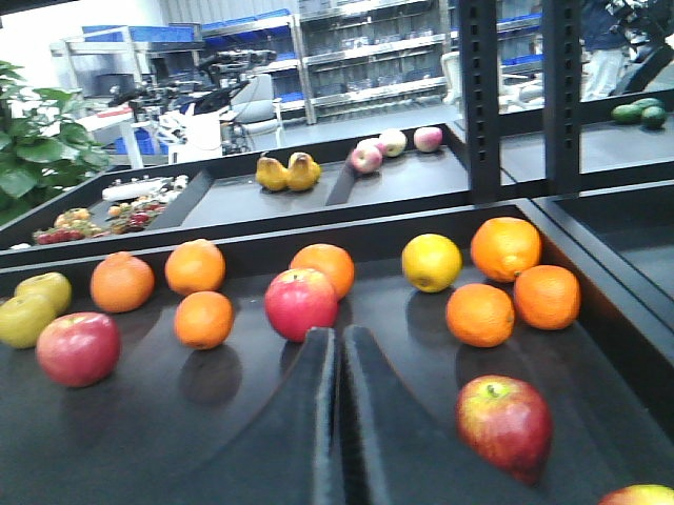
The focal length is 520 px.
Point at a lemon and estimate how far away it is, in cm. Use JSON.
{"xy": [432, 258], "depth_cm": 72.7}
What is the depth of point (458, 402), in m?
0.444
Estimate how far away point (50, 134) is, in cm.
246.9
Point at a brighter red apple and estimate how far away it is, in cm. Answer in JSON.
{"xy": [503, 420], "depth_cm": 39.0}
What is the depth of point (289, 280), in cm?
68.3
